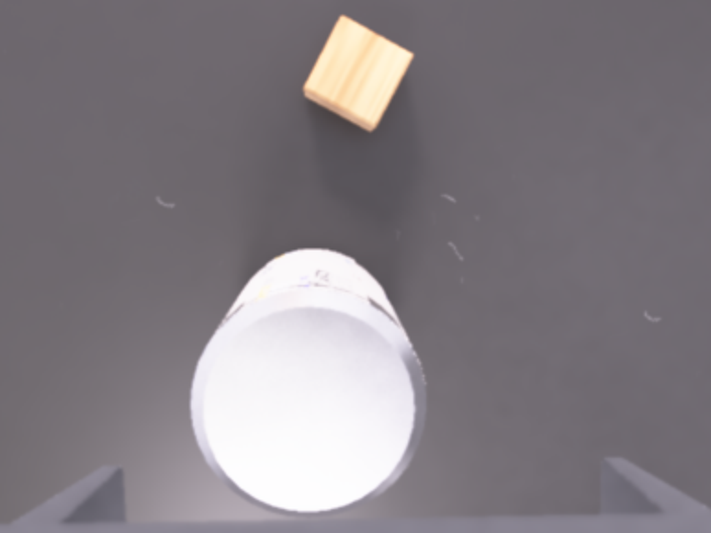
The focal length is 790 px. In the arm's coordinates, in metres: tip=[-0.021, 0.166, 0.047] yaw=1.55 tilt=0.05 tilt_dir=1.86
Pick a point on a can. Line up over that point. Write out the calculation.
Can: pixel (309, 390)
Spot straight below the gripper: (343, 344)
Error right in the picture ≈ -0.010 m
Error up in the picture ≈ -0.013 m
Picture right, in the arm's axes = (cos(yaw), sin(yaw)) = (cos(1.55), sin(1.55)) = (0.021, 1.000)
Picture up, in the arm's axes = (-sin(yaw), cos(yaw)) = (-1.000, 0.021)
Move = error right × picture right + error up × picture up = -0.010 × (0.021, 1.000) + (-0.013) × (-1.000, 0.021) = (0.013, -0.010) m
New position = tip + move = (-0.021, 0.166) + (0.013, -0.010) = (-0.008, 0.156) m
Distance to move = √(0.013² + (-0.010)²) = 0.016 m
Lined up before moving (within 0.02 m)? 0.016 < 0.02, so yes
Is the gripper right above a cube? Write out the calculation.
Cube: pixel (357, 74)
Spot straight below the gripper: (343, 344)
Error right in the picture ≈ 0.009 m
Error up in the picture ≈ 0.083 m
Picture right, in the arm's axes = (cos(yaw), sin(yaw)) = (cos(1.55), sin(1.55)) = (0.021, 1.000)
Picture up, in the arm's axes = (-sin(yaw), cos(yaw)) = (-1.000, 0.021)
Move = error right × picture right + error up × picture up = 0.009 × (0.021, 1.000) + 0.083 × (-1.000, 0.021) = (-0.083, 0.011) m
New position = tip + move = (-0.021, 0.166) + (-0.083, 0.011) = (-0.104, 0.177) m
Distance to move = √((-0.083)² + 0.011²) = 0.084 m
Lined up (within 0.02 m)? 0.084 ≥ 0.02, so no
